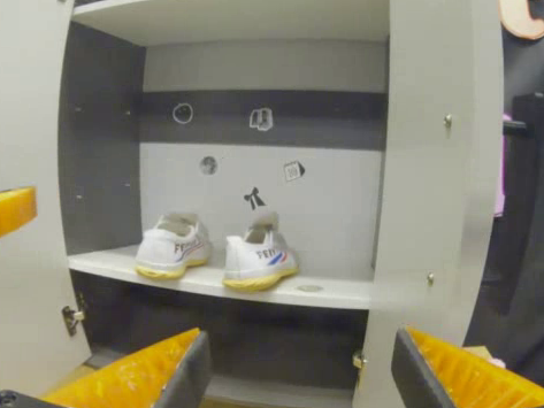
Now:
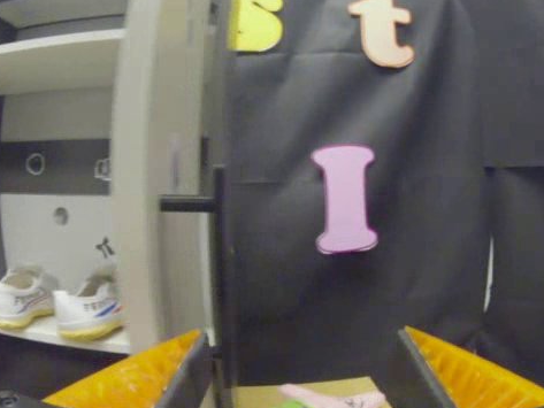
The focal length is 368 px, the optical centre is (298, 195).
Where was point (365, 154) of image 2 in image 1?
[506, 121]
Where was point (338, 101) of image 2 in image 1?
hidden
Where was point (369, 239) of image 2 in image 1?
[504, 206]
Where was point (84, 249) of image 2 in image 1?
[231, 200]
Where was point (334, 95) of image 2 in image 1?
hidden
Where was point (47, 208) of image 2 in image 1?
[194, 157]
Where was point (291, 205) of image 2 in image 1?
hidden
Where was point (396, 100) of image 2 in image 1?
[532, 71]
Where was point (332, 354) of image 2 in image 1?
hidden
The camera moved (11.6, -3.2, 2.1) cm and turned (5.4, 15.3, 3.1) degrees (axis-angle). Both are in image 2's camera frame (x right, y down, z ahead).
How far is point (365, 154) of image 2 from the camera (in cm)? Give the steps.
Same point in image 1: (506, 121)
Lens distortion: too large to triangulate
Depth ≈ 94.5 cm
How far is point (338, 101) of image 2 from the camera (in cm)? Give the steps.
Same point in image 1: hidden, so can't triangulate
Depth ≈ 94.4 cm
